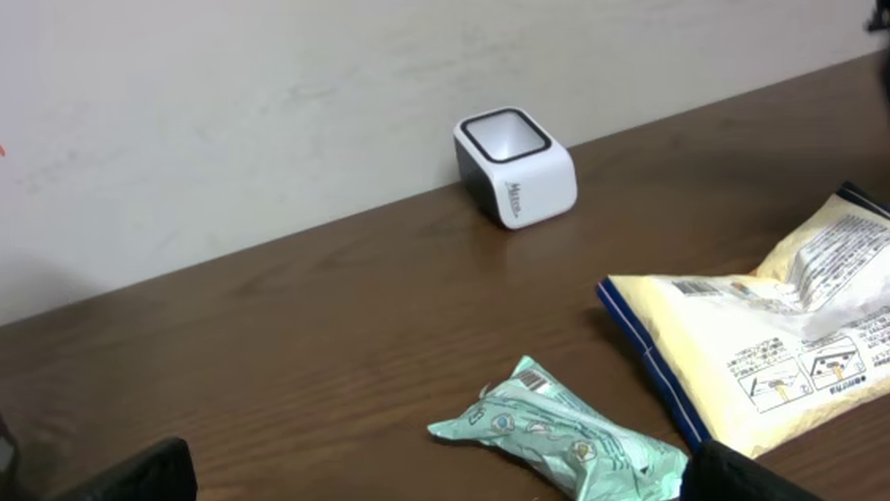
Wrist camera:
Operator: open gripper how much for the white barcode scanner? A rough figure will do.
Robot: roughly 107 millimetres
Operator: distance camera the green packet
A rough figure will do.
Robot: roughly 241 millimetres
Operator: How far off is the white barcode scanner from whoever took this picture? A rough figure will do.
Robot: roughly 477 millimetres
